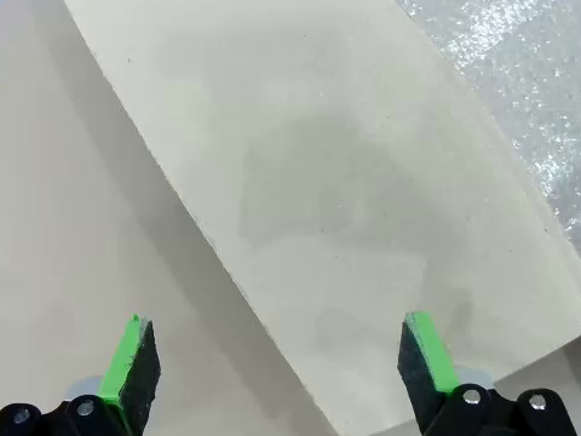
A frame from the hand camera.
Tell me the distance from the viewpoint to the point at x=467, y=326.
15 cm.
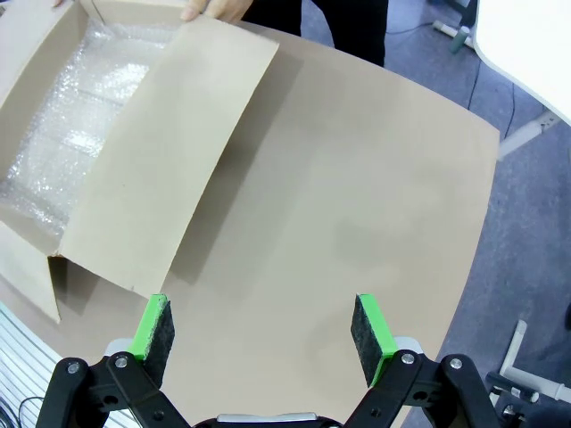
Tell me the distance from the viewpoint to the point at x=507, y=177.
135 cm.
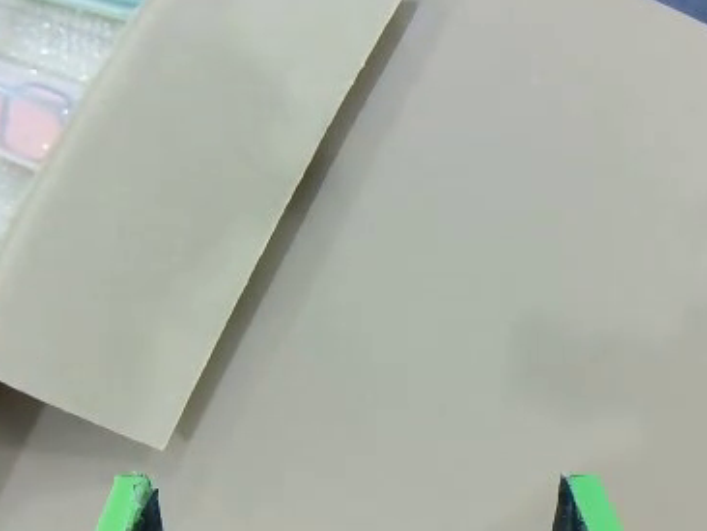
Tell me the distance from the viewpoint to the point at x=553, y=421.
38 cm.
